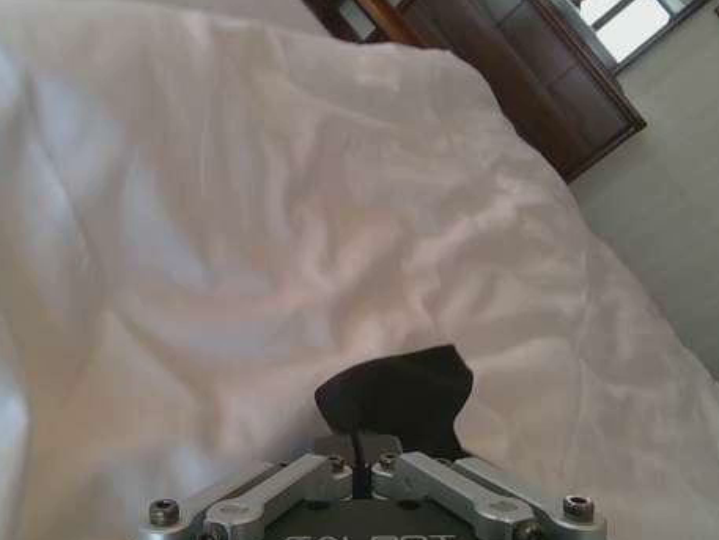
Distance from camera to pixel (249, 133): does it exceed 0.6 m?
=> No.
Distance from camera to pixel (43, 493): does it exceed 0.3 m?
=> No.
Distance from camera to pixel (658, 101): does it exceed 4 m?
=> No.
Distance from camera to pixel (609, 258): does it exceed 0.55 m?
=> Yes.
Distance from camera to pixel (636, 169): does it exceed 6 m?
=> No.
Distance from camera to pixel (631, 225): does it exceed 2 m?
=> Yes.
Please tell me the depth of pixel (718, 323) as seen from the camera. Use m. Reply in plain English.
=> In this image, the depth of pixel (718, 323) is roughly 3.27 m.
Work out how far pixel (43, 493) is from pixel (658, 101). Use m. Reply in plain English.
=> Straight-line distance, pixel (43, 493) to pixel (658, 101): 3.38 m.
